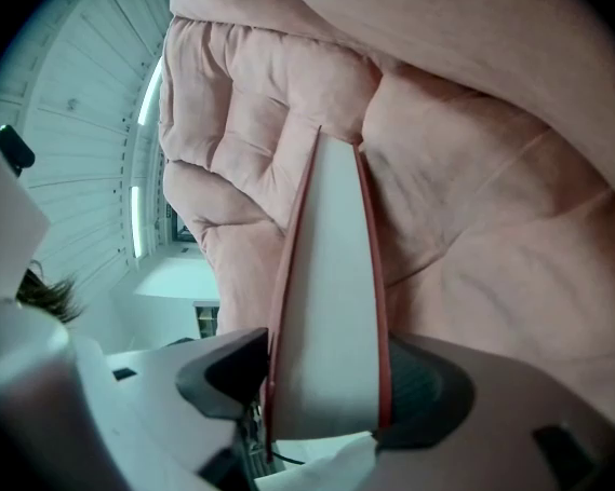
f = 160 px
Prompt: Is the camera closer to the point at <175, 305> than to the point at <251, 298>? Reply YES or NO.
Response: NO

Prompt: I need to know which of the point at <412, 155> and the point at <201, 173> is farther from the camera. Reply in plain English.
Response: The point at <201, 173> lies farther out.

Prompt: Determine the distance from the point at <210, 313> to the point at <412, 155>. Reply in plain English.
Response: The distance is about 115 inches.

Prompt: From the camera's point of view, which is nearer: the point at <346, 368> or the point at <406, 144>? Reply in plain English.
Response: The point at <346, 368>, by the look of it.

